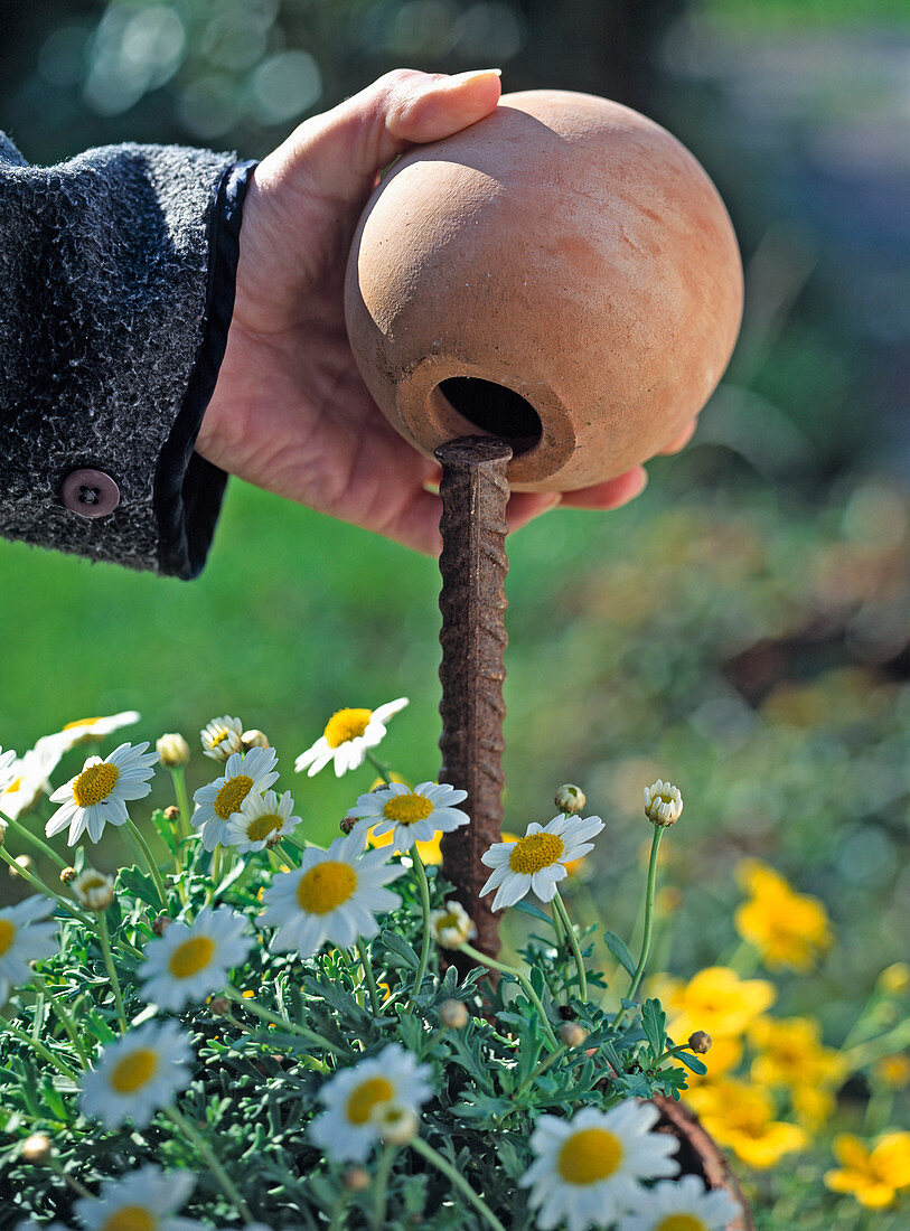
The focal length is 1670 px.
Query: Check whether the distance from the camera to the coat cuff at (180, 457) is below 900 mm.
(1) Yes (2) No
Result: (1) Yes
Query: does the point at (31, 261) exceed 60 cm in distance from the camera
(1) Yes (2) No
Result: (2) No
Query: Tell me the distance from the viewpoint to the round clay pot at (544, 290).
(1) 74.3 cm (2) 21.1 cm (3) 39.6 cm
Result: (3) 39.6 cm
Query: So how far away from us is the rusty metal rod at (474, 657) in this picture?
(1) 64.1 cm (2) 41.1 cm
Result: (2) 41.1 cm
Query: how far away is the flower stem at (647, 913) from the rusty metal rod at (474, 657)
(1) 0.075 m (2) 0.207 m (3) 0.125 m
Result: (1) 0.075 m
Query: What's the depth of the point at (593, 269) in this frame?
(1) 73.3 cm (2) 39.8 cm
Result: (2) 39.8 cm
